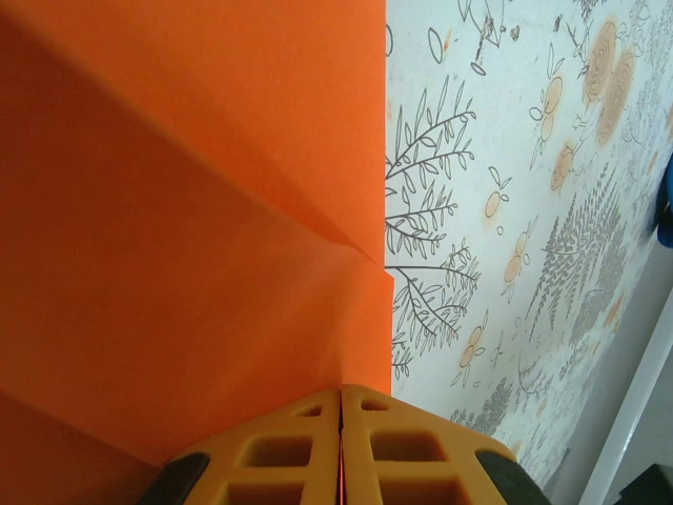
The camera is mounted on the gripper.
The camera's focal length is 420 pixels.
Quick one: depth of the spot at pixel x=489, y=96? ~10.0cm.
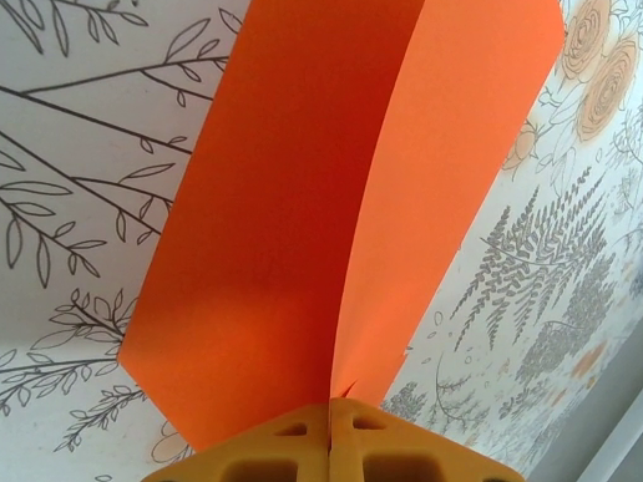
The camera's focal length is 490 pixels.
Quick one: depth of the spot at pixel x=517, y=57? ~12.8cm.
